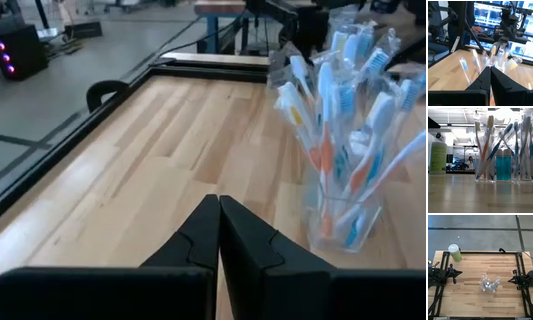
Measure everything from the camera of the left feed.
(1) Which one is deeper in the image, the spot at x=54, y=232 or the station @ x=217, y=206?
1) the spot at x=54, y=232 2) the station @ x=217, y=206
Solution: 1
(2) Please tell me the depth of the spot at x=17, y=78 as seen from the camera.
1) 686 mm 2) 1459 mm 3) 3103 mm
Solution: 3
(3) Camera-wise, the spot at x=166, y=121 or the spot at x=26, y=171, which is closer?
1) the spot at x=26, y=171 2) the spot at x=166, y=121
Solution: 1
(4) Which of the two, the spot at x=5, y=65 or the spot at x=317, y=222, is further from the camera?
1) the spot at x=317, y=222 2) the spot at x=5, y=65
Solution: 2
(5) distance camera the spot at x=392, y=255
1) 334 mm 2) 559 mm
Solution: 1
